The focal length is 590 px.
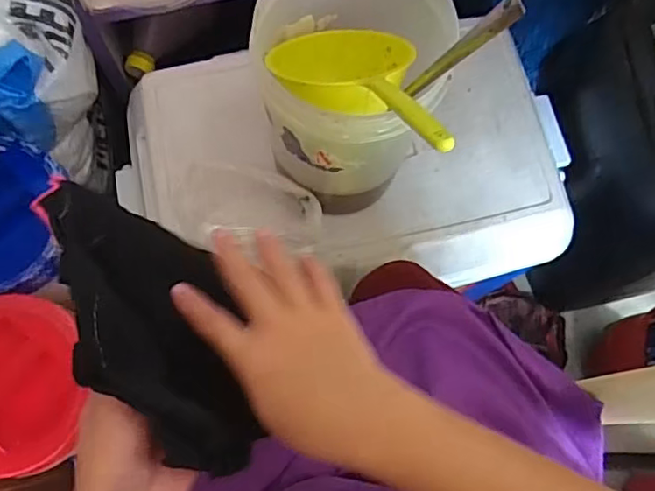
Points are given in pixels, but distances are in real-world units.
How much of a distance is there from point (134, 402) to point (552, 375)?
31.3 centimetres

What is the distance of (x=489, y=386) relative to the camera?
0.435 m

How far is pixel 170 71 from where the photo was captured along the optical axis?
2.320ft

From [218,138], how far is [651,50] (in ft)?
1.490

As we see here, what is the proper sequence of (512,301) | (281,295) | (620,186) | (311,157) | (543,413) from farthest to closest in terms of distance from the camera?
(512,301)
(620,186)
(311,157)
(543,413)
(281,295)

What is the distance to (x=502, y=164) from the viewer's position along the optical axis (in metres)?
0.678

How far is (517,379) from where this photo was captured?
0.454 meters

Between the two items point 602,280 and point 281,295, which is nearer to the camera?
point 281,295

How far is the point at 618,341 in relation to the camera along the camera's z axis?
87.3 cm

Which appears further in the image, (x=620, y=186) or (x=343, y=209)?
(x=620, y=186)

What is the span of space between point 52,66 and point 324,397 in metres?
0.457

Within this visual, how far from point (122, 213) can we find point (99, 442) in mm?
164

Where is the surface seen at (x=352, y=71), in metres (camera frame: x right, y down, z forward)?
(0.023, -0.163, 0.561)

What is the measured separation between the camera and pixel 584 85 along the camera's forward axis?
746 mm

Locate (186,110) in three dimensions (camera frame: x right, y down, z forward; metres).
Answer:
(-0.167, -0.158, 0.690)

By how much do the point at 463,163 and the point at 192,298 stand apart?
1.414 ft

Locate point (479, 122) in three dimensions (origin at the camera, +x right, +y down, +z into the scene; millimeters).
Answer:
(175, -142, 696)

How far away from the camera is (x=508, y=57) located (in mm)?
721

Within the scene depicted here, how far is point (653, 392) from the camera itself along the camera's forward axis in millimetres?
397

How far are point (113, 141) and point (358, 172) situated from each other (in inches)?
15.54

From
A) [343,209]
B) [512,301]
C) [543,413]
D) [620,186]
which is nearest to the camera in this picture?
[543,413]

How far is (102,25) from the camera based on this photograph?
0.722m
